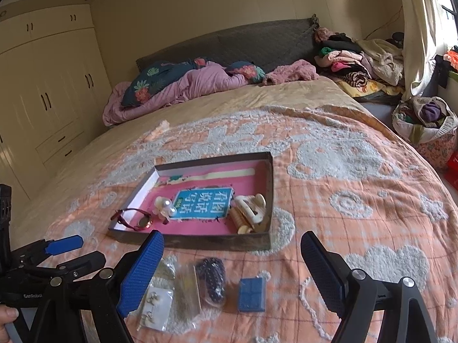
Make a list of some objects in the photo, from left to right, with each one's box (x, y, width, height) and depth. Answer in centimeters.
- purple blanket: [103, 61, 145, 65]; 140.0 cm
- pink shallow box: [109, 152, 164, 99]; 43.0 cm
- clear plastic bag: [137, 286, 36, 45]; 21.2 cm
- clear plastic bag: [150, 255, 26, 31]; 26.0 cm
- white hair claw clip: [153, 196, 24, 25]; 34.3 cm
- clear plastic bag: [176, 263, 25, 59]; 22.7 cm
- clear plastic bag: [195, 257, 31, 51]; 23.6 cm
- white hair claw clip: [234, 194, 32, 37]; 30.6 cm
- blue square box: [238, 277, 28, 35]; 19.8 cm
- folded clothes pile: [315, 33, 56, 54]; 113.7 cm

